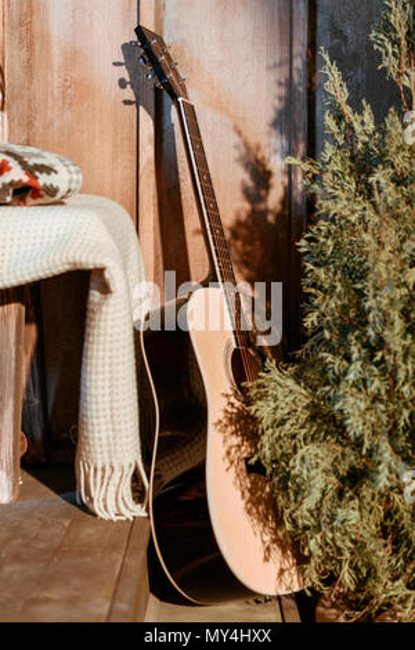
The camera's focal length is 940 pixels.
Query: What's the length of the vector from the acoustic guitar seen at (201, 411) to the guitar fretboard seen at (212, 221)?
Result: 38 centimetres
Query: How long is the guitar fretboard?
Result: 47 centimetres
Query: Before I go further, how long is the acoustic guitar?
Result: 95 centimetres
